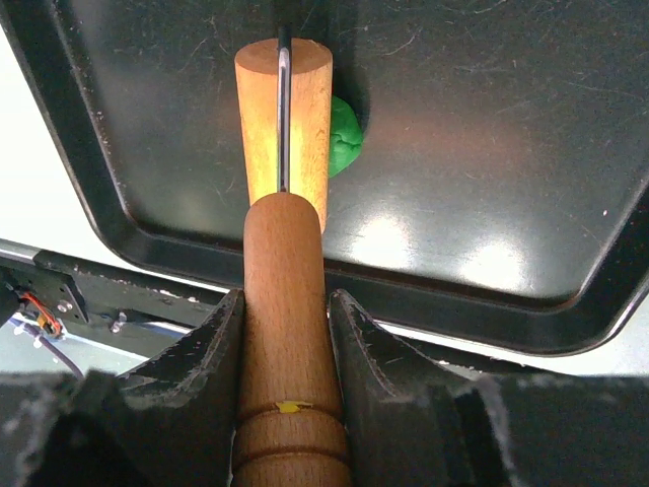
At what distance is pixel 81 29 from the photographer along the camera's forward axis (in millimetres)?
232

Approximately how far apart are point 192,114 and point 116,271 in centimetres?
20.3

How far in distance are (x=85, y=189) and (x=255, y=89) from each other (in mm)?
186

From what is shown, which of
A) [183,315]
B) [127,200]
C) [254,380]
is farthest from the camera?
[183,315]

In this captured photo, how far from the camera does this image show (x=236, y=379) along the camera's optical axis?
0.12 m

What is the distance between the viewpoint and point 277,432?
0.10m

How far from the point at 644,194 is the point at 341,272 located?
0.17m

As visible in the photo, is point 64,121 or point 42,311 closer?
point 64,121

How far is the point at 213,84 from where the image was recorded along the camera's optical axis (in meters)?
0.23

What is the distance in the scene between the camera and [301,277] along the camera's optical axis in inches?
5.16

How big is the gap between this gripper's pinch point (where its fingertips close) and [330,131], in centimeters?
8.3

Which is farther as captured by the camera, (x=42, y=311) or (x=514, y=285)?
(x=42, y=311)

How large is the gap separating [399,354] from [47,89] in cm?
26.5

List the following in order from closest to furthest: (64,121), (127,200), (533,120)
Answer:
(533,120), (64,121), (127,200)

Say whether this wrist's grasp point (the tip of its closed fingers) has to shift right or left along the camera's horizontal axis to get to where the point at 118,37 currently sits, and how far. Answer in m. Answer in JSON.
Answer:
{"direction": "left", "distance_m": 0.101}

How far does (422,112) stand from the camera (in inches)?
8.55

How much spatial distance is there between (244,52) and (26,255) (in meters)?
0.36

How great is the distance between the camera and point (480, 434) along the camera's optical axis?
4.3 centimetres

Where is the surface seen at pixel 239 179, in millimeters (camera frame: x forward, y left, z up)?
(274, 54, 41)

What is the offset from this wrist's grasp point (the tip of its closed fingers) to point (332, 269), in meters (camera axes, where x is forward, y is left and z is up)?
(0.157, -0.016, 0.000)

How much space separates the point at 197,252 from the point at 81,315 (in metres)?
0.20

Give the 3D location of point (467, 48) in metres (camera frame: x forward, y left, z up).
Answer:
(0.193, -0.062, 0.085)

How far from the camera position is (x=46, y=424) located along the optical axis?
3.5cm

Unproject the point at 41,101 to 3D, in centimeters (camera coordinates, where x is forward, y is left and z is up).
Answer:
(24.8, 17.0, 8.5)

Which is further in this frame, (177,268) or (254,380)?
(177,268)

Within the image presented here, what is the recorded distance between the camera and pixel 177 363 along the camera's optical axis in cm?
8.3

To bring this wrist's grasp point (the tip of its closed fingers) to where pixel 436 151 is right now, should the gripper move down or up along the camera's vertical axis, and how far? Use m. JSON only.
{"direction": "up", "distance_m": 0.065}
